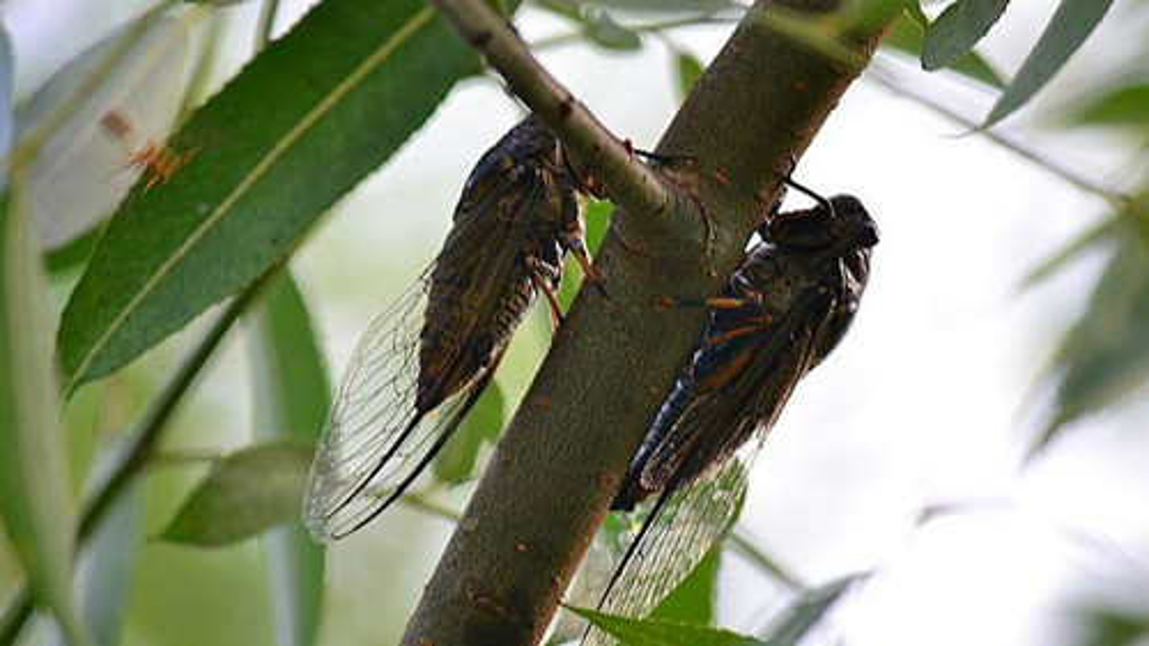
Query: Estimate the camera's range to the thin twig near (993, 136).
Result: 46 centimetres from the camera.
